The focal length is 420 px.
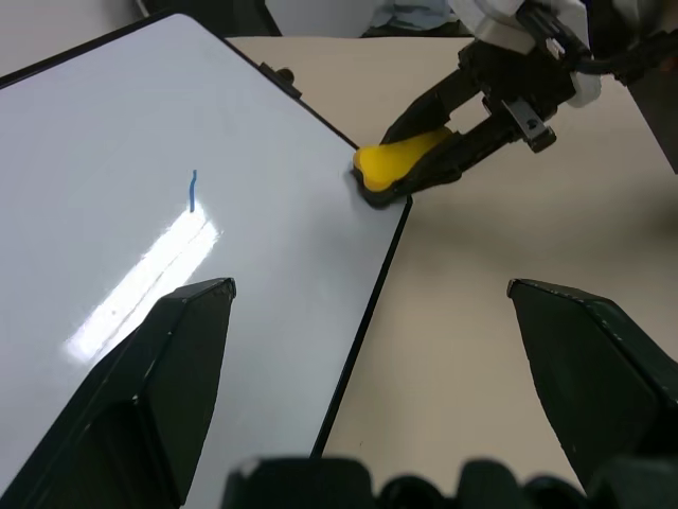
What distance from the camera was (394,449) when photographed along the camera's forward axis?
18.8 centimetres

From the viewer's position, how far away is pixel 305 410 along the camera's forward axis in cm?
17.8

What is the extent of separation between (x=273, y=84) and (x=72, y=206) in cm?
15.8

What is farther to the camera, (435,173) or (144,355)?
(435,173)

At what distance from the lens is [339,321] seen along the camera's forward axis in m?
0.211

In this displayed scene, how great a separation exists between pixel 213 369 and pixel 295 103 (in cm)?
23.1

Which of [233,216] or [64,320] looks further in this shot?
[233,216]

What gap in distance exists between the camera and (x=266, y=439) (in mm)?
164

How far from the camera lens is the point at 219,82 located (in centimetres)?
25.1

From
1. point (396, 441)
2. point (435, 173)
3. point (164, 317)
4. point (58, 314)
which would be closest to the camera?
point (164, 317)

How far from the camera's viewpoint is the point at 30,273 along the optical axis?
0.150 meters

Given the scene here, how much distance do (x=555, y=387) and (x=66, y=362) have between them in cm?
15.0

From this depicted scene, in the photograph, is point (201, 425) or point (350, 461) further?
point (201, 425)

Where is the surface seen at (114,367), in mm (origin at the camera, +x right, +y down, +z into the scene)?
(-33, 16, 62)

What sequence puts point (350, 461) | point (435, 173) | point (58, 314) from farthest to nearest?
point (435, 173), point (58, 314), point (350, 461)

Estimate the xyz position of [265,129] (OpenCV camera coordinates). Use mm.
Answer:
(-44, -77, 252)

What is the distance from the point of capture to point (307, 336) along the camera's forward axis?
19.7 cm

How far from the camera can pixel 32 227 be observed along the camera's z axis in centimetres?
15.7

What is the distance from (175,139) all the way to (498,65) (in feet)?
0.548

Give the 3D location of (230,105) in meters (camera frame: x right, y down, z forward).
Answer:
(-0.064, -0.089, 0.246)

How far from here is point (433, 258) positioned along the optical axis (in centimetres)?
27.8

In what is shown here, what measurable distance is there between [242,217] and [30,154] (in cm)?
9.1

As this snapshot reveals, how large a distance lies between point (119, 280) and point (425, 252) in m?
0.186
